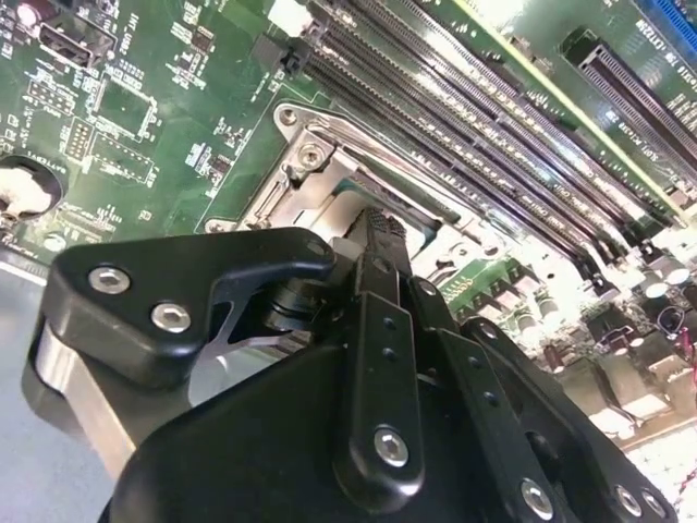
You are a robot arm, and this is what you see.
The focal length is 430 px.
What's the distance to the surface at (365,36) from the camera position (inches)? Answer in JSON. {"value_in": 4.8}
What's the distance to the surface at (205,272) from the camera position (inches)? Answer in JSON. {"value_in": 3.3}
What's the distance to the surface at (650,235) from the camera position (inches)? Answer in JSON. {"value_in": 6.2}
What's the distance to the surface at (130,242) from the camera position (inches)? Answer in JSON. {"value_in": 3.2}
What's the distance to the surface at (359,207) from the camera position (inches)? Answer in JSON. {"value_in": 6.3}
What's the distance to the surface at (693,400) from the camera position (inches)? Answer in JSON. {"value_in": 7.5}
